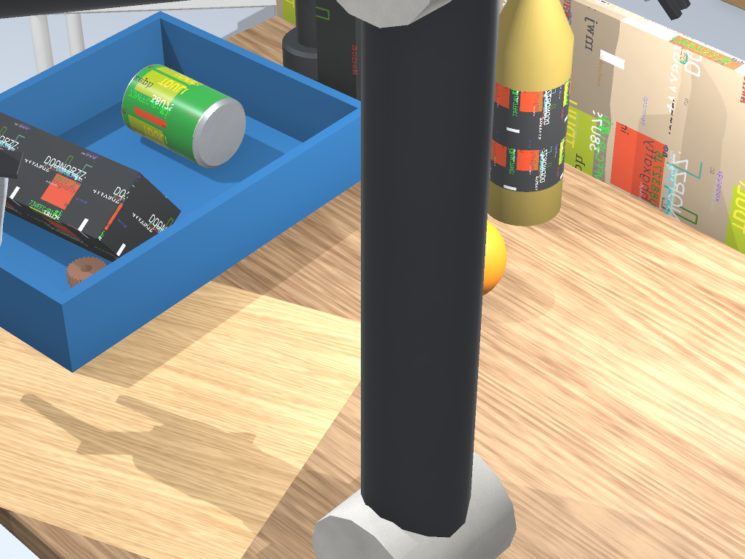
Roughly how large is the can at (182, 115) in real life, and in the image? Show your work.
Physical size: about 12.7 cm
Edge pixels: (126, 87), (240, 144)
Size in pixels = sqrt((240 - 126)^2 + (144 - 87)^2) = 127 px
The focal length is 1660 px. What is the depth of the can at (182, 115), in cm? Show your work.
Distance = focal length * physical size / size in pixels = 1660 * 12.7 / 127 = 166.0 cm
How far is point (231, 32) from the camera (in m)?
3.369
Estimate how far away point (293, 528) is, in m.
1.279
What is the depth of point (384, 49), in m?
0.805
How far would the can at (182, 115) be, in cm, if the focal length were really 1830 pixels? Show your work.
Distance = focal length * physical size / size in pixels = 1830 * 12.7 / 127 = 183.0 cm
